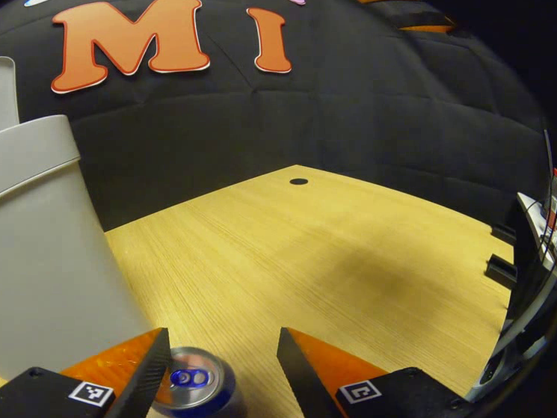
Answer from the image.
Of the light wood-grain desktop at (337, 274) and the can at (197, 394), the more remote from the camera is the light wood-grain desktop.
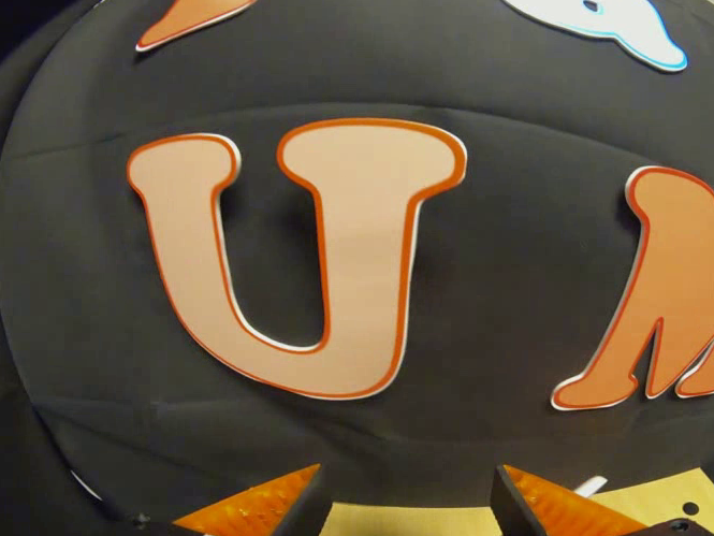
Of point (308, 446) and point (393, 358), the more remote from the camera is point (308, 446).
